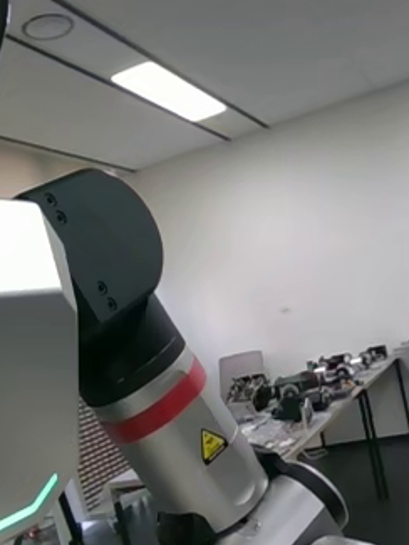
### What's the camera depth reading for point [310, 482]? Use a full sentence.
Seen from the camera, point [310, 482] lies at a depth of 0.49 m.

### Please identify which of point [356, 270] and point [185, 14] is nearest the camera. Use a full sentence.
When point [356, 270] and point [185, 14] are compared by distance to the camera, the closer is point [185, 14].

### Work out whether point [93, 72] or point [153, 389] is the more distant one. Use a full sentence.
In this photo, of point [93, 72] and point [153, 389], the more distant one is point [93, 72].

### Which is farther from the spot the photo was taken from, point [315, 140] or point [386, 492]? Use a full sentence.
Out of point [315, 140] and point [386, 492], the one further from the camera is point [315, 140].

### Point [386, 492] and point [93, 72]: distance? Use a full sentence.
The estimated distance from point [93, 72] to point [386, 492] is 2.98 m.

